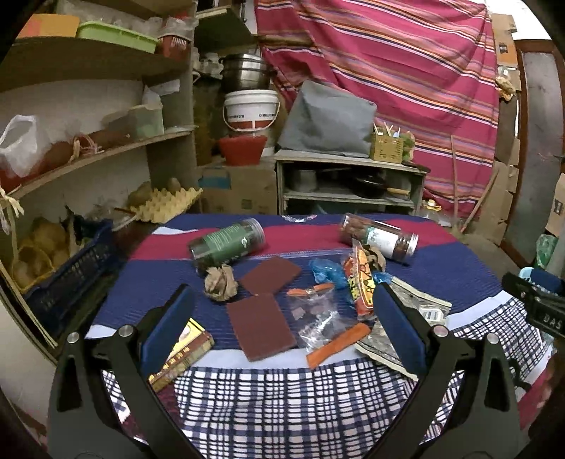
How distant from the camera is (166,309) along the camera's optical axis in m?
0.08

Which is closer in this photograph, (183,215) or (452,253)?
(452,253)

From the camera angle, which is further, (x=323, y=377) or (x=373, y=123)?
(x=373, y=123)

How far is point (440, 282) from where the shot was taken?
0.976 ft

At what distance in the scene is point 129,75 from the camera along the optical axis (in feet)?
1.75

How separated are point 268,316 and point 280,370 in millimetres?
71

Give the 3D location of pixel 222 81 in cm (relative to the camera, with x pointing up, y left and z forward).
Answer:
(80.8, 33.8, 100.1)

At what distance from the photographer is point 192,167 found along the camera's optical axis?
87.6 cm

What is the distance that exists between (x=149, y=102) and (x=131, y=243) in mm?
581

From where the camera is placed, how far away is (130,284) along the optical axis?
11.87 inches

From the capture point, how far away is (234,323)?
242mm

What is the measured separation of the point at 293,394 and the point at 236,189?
2.792 feet

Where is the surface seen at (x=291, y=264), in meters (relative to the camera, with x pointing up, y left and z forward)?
(-0.064, -0.015, 0.350)

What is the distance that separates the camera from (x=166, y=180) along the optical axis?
908 millimetres

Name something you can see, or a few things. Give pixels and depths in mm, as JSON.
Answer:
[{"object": "cloth-covered table", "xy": [283, 395], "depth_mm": 169}, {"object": "green-labelled jar", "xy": [226, 244], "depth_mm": 344}, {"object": "yellow-red box", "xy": [184, 353], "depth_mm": 190}, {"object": "red-yellow snack wrapper", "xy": [362, 282], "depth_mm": 273}, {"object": "crumpled brown paper ball", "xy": [221, 282], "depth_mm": 278}]

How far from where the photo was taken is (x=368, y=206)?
1212 millimetres

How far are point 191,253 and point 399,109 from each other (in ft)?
4.71

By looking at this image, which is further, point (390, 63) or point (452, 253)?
point (390, 63)
